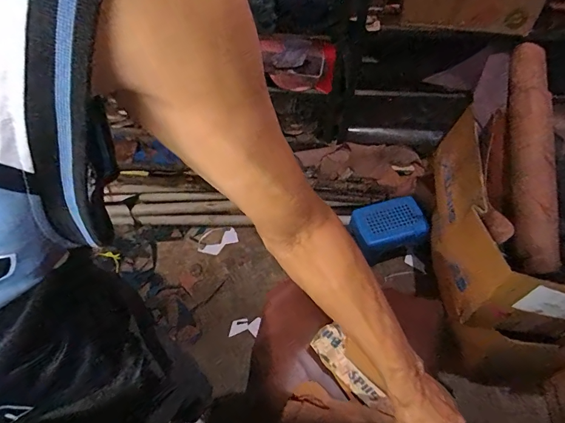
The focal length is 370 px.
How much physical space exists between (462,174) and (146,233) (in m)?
1.149

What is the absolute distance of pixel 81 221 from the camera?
0.210m

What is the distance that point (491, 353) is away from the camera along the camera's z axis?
1.130 meters

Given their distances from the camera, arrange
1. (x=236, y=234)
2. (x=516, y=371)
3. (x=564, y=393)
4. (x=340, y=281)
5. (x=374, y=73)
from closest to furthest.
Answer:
1. (x=340, y=281)
2. (x=564, y=393)
3. (x=516, y=371)
4. (x=374, y=73)
5. (x=236, y=234)

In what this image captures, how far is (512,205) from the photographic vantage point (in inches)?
42.17

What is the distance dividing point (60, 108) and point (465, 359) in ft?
4.452

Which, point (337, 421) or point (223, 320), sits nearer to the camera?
point (337, 421)

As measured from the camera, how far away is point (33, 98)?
0.150 m

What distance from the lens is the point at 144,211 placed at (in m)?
1.488

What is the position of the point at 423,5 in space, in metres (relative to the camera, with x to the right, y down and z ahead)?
(0.394, -0.576, 1.012)

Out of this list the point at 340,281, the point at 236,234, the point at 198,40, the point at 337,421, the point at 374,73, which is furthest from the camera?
the point at 236,234

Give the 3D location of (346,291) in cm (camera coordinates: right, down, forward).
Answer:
(6.3, 7.9, 35.9)

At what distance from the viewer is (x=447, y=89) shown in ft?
4.045

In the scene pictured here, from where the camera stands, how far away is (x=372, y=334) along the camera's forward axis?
38.1 centimetres

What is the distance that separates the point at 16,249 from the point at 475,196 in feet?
3.354

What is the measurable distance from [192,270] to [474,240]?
3.202 ft

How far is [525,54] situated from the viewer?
101.5 cm

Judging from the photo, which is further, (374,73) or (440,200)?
(374,73)

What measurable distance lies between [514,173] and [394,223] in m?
0.464

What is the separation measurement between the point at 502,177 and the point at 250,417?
41.21 inches

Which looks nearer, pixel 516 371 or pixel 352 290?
pixel 352 290

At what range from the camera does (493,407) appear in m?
1.117

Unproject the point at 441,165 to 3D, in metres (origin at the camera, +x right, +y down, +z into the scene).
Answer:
(0.525, -0.151, 1.191)
